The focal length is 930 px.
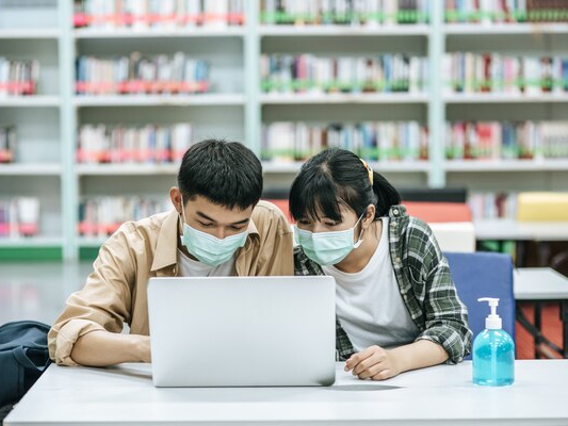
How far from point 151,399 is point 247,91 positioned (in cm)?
570

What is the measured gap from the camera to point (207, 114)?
295 inches

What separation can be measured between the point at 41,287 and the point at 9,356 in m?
4.19

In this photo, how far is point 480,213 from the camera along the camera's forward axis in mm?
7159

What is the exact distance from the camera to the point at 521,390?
157 cm

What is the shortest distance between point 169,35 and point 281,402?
6.05 metres

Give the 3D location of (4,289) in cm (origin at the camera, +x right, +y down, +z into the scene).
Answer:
(-177, 48, 583)

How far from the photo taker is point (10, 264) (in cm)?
706

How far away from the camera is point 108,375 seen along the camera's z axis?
5.56ft

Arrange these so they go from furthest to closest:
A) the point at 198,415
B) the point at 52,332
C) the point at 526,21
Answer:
the point at 526,21, the point at 52,332, the point at 198,415

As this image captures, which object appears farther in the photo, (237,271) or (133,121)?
(133,121)

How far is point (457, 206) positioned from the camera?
11.3ft

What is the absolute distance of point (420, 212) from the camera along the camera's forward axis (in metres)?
3.38

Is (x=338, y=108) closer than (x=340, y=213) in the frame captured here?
No

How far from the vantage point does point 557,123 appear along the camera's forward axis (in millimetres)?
7142

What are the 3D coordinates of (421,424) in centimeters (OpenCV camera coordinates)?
(20, 31, 138)

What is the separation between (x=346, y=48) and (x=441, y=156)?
1186mm

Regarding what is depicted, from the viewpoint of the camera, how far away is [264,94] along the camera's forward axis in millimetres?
7100

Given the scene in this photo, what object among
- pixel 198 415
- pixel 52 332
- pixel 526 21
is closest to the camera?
pixel 198 415

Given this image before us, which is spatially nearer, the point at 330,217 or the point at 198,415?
the point at 198,415

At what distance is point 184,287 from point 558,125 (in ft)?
20.0

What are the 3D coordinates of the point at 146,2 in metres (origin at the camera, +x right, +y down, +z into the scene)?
(-1.06, -1.62, 7.10)

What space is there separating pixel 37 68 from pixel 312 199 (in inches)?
233
